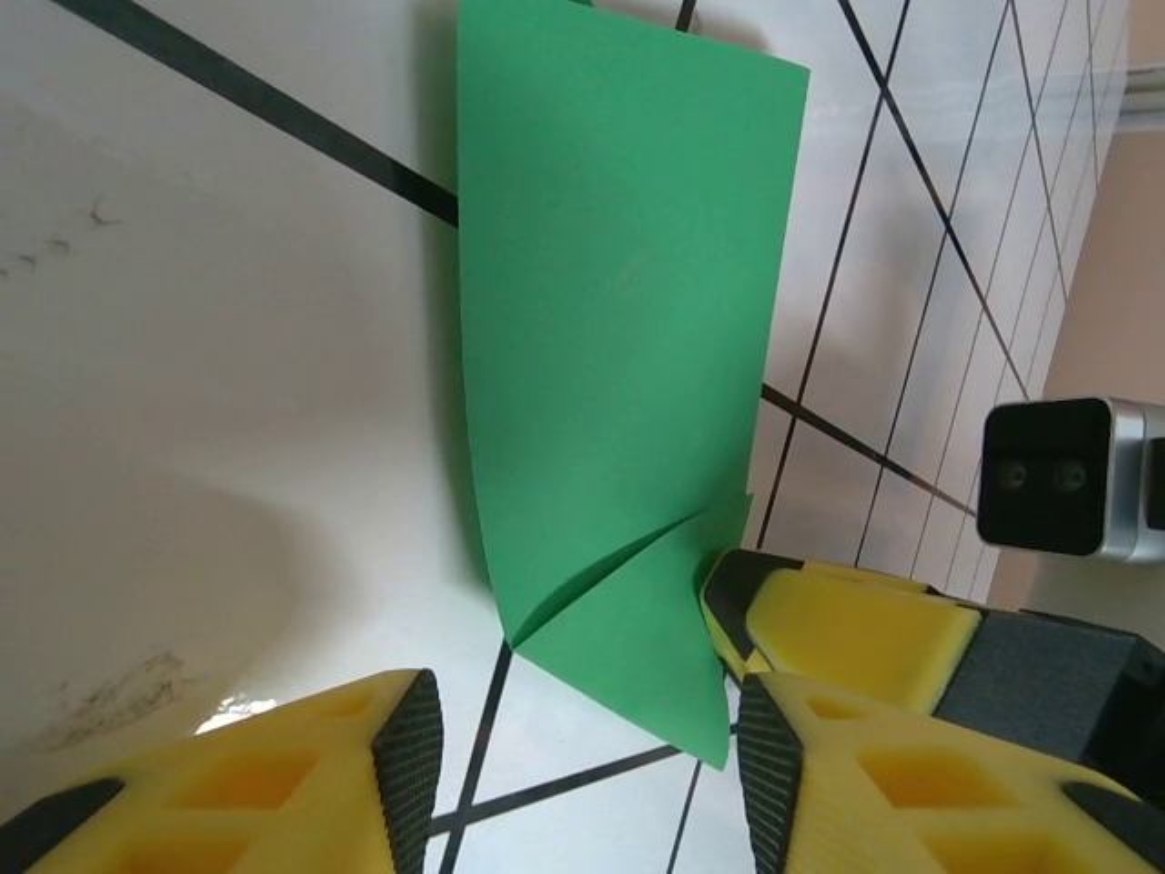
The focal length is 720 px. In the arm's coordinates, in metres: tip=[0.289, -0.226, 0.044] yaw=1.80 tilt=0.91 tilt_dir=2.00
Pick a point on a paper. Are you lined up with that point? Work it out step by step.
Paper: pixel (628, 146)
Going straight down, the gripper lands at: (418, 616)
Gap right in the image ≈ 0.046 m
Gap up in the image ≈ 0.073 m
Image right, in the arm's axes = (cos(yaw), sin(yaw)) = (cos(1.80), sin(1.80)) = (-0.227, 0.974)
Image up, in the arm's axes = (-sin(yaw), cos(yaw)) = (-0.974, -0.227)
Move = gap right * image right + gap up * image up = 0.046 * (-0.227, 0.974) + 0.073 * (-0.974, -0.227) = (-0.082, 0.028) m
Goal = tip + move = (0.289, -0.226) + (-0.082, 0.028) = (0.207, -0.198) m
Distance to move = sqrt((-0.082)^2 + 0.028^2) = 0.087 m
Lined up (within 0.02 m)? 0.087 >= 0.02, so no
